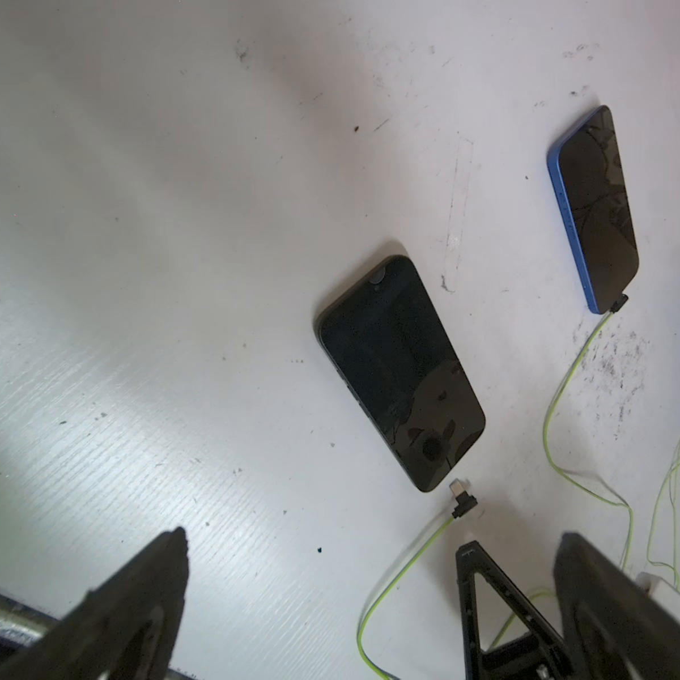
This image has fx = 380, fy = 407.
**Question:** Would you say the phone at <382, 336> is wider than 6 inches?
**Answer:** No

**Question:** Please report the distance between the lens and the phone at <382, 336>. Reply in plain English.
**Answer:** I'd estimate 8.8 inches.

